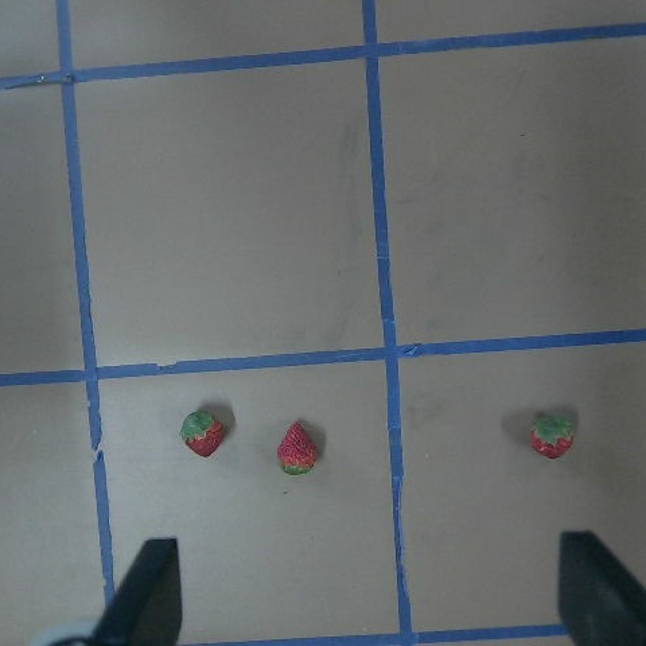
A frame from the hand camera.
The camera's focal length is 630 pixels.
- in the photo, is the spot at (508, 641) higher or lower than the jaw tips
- Lower.
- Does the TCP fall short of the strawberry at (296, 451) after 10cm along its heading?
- Yes.
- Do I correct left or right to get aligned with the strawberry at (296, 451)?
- Left.
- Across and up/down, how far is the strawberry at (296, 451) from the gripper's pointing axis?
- Left by 3.2cm, then down by 7.3cm.
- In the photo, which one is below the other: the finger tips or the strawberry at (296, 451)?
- The finger tips.
